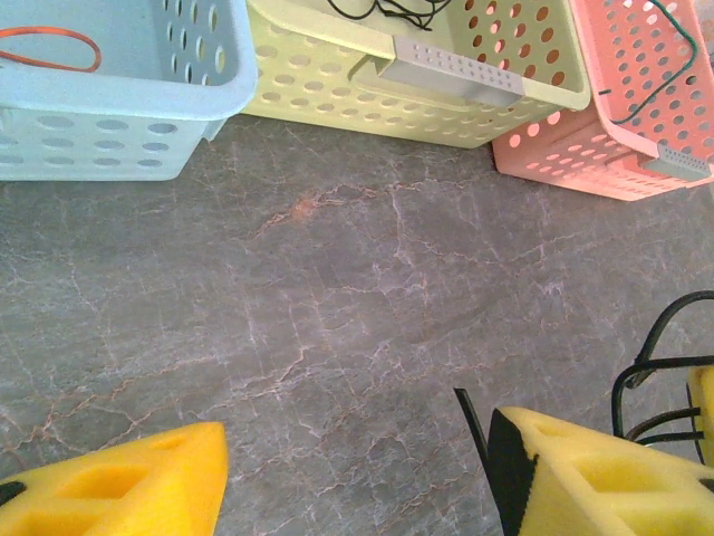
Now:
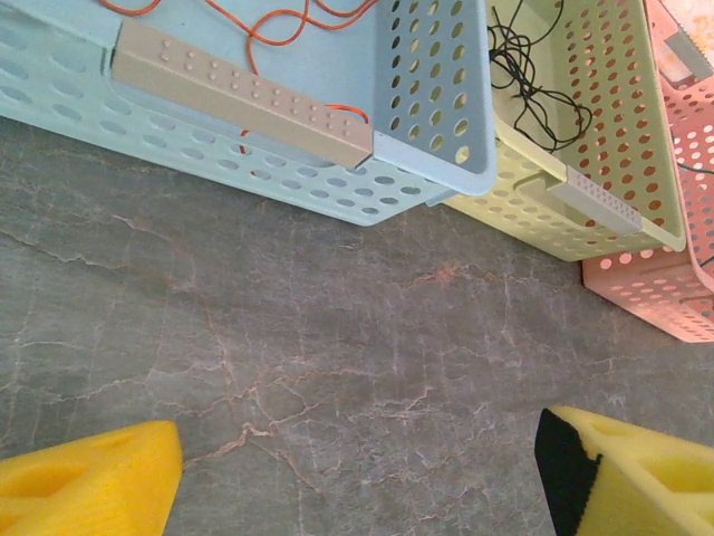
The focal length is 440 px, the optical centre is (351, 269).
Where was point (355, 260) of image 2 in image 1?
[168, 225]
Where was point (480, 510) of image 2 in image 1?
[395, 459]
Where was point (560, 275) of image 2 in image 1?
[466, 166]
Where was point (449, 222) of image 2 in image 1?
[300, 142]
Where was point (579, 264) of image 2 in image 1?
[489, 147]
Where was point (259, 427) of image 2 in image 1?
hidden
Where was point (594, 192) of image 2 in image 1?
[442, 63]
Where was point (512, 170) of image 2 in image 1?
[333, 60]
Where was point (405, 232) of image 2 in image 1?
[238, 171]
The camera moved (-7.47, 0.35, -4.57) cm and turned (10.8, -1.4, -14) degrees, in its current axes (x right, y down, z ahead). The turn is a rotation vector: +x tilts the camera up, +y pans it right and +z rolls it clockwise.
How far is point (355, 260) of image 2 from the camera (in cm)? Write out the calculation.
Match in image 1: (168, 225)
Lens distortion: small
Corrected for the turn = (168, 225) rotated by (-10.8, 1.4, 14) degrees = (188, 266)
Shift in x = 188 - 355 = -167 px
Pixels from centre = 188 - 351 = -163 px
Depth = (focal length * move right - pixels from centre * move ahead) / shift = (440 * (-7.47) - (-163) * (-4.57)) / (-167) = (-3286.8 - 744.91) / (-167) = -4031.71 / (-167) = 24.1 cm
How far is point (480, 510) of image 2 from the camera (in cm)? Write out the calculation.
Match in image 1: (395, 459)
Lens distortion: small
Corrected for the turn = (395, 459) rotated by (-10.8, 1.4, 14) degrees = (348, 574)
Shift in x = 348 - 480 = -132 px
Pixels from centre = 348 - 351 = -3 px
Depth = (focal length * move right - pixels from centre * move ahead) / shift = (440 * (-7.47) - (-3) * (-4.57)) / (-132) = (-3286.8 - 13.71) / (-132) = -3300.51 / (-132) = 25.0 cm
